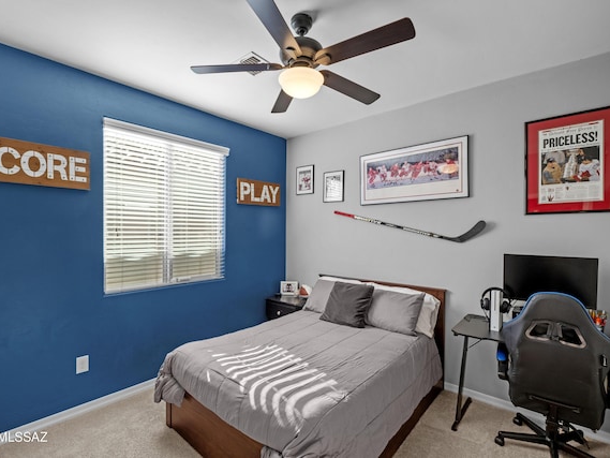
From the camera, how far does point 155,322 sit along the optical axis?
9.57 feet

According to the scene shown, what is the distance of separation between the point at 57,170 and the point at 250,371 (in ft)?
6.73

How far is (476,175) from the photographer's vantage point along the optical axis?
9.27ft

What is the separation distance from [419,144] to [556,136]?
105 cm

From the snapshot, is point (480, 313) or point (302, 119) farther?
point (302, 119)

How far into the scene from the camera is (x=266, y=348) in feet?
7.65

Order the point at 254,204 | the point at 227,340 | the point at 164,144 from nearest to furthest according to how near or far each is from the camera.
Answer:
the point at 227,340 < the point at 164,144 < the point at 254,204

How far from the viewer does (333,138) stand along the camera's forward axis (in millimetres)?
3817

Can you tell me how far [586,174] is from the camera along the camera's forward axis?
2.34 meters

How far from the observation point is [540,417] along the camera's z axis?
247 cm

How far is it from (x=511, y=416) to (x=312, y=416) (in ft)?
6.46

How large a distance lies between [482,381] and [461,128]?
7.35ft

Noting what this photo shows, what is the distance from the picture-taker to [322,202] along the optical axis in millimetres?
3927

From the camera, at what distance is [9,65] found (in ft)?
7.00

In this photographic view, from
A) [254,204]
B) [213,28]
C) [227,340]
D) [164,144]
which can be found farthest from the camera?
[254,204]

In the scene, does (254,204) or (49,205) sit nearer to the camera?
(49,205)

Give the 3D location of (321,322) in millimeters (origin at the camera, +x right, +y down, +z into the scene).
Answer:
(150, 881, 2980)

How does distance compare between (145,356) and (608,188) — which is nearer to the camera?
(608,188)

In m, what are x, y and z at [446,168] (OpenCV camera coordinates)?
(1.32, -0.56, 2.97)

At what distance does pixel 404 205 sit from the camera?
10.7ft

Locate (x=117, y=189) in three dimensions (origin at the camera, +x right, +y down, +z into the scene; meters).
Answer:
(-1.63, -0.34, 2.69)

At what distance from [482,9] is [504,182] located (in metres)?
1.39

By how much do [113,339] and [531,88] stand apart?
401cm
